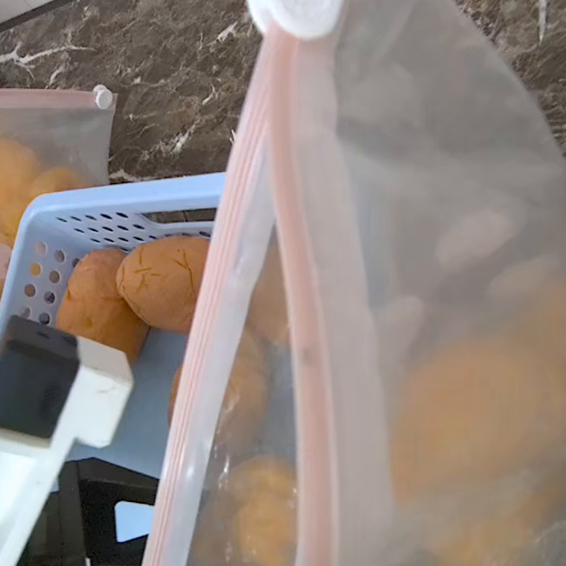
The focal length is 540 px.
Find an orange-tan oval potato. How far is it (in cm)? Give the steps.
Pixel: (165, 265)
Endpoints: (149, 324), (169, 237)
Span in the image = sqrt((169 - 149)**2 + (324 - 237)**2) = 89 px
Physical span ~ 5.2 cm
Distance = focal length * physical span / span in the image = 540 * 5.2 / 89 = 31.6 cm
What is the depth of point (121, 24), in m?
0.508
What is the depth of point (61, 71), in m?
0.541
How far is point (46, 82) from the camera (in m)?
0.550
